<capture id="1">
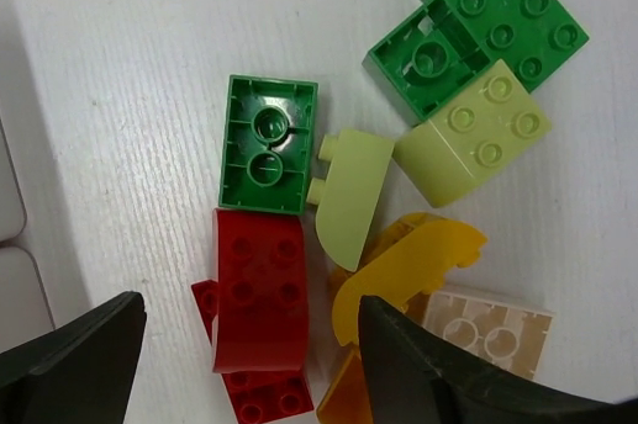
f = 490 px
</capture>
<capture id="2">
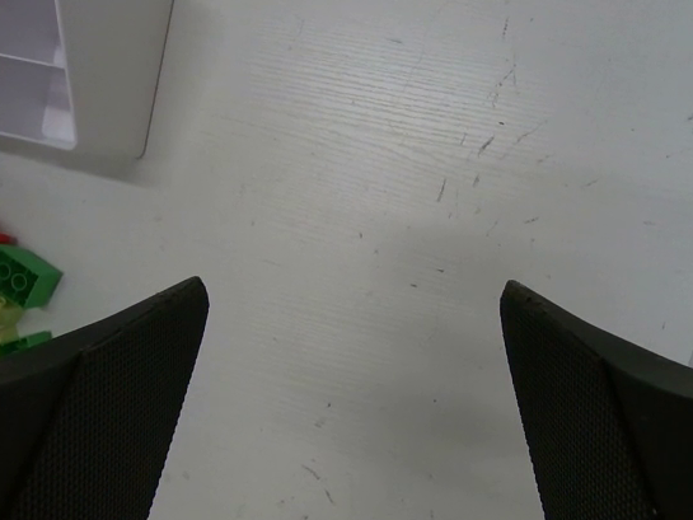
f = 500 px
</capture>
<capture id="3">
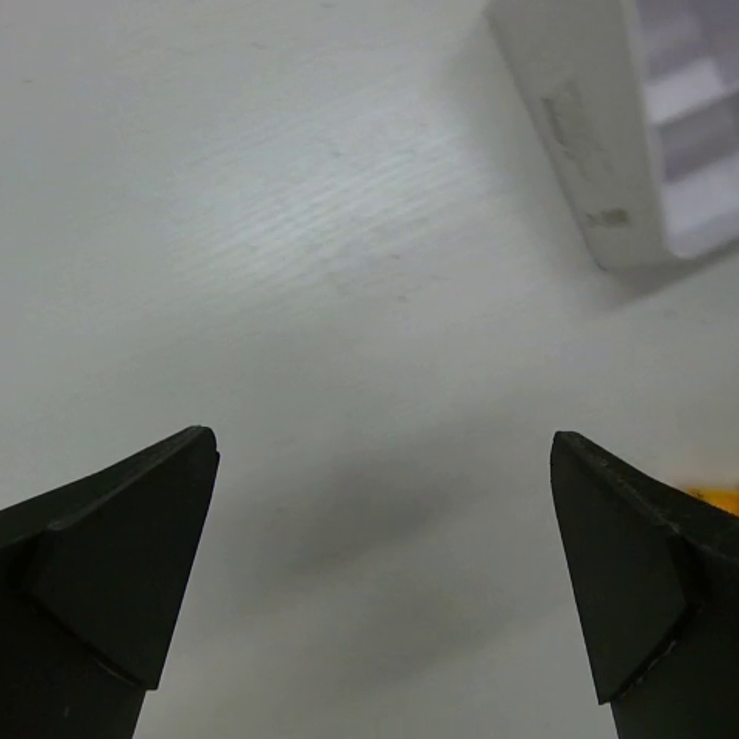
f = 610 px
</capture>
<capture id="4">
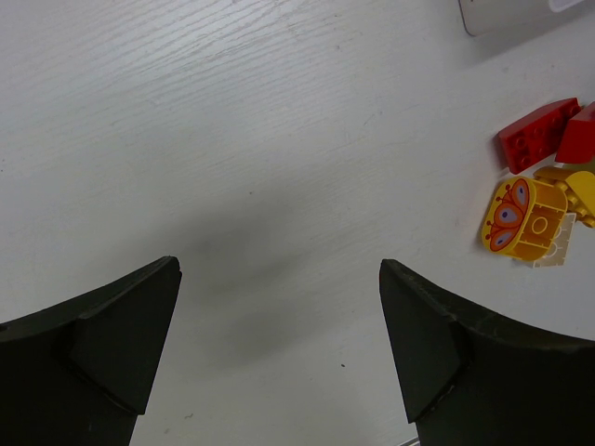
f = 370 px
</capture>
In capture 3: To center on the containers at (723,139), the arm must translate right.
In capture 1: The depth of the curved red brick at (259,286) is 167 millimetres.
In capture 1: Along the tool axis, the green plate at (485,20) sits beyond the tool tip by 96 millimetres.
